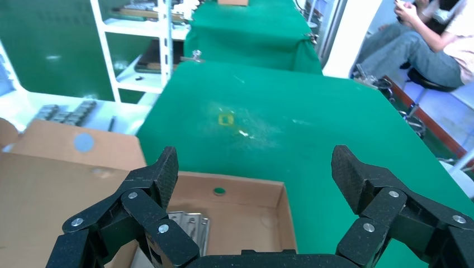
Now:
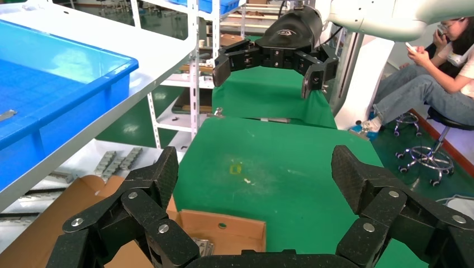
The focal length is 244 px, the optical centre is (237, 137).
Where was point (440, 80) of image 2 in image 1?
[427, 36]
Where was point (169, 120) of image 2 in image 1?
[131, 79]
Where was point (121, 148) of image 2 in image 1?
[65, 101]
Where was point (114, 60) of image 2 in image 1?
out of view
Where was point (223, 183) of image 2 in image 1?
[212, 136]
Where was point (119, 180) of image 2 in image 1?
[48, 127]
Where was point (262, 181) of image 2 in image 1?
[264, 133]
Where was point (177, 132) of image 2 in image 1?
[144, 93]
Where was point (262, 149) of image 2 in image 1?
[257, 96]
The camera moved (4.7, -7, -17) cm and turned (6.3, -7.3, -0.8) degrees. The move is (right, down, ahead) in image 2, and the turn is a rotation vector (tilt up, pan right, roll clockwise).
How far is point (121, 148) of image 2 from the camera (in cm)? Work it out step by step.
Same point in image 1: (65, 101)
Lens distortion: small
Corrected for the turn = (65, 101) rotated by (-6.3, 7.3, 0.8) degrees = (110, 128)
Parallax in y = 128 - 148 = -20 px
Pixels from centre = 128 - 137 = -9 px
Depth = (focal length × move down - pixels from centre × move ahead) / parallax = (244 × (-7) - (-9) × (-17)) / (-20) = (-1708 - 153) / (-20) = -1861 / (-20) = 93.0 cm
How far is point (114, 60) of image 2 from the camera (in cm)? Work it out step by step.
Same point in image 1: out of view, so can't triangulate
Depth ≈ 40.8 cm
